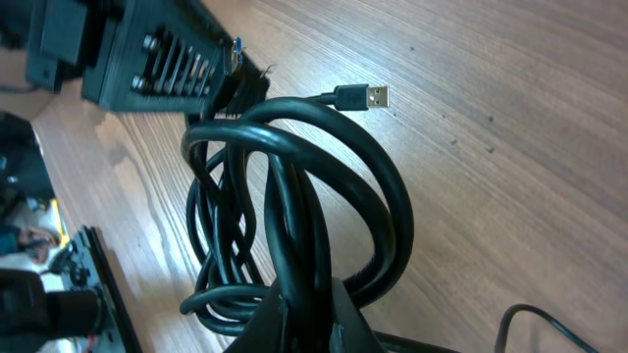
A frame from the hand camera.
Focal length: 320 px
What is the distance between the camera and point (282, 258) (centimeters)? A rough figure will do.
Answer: about 9 cm
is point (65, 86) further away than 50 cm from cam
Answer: yes
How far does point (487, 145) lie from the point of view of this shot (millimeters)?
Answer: about 331 mm
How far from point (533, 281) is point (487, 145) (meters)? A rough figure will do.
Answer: about 0.14 m
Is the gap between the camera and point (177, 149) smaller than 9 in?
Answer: no
